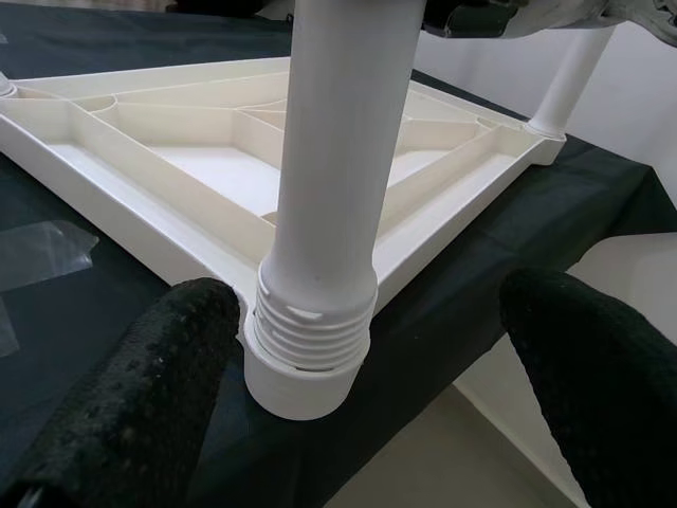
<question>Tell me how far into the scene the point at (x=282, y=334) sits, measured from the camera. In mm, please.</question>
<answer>158 millimetres</answer>
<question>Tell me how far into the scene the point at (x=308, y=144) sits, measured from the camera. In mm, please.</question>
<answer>124 millimetres</answer>
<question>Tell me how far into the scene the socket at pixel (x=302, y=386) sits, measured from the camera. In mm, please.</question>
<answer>166 millimetres</answer>
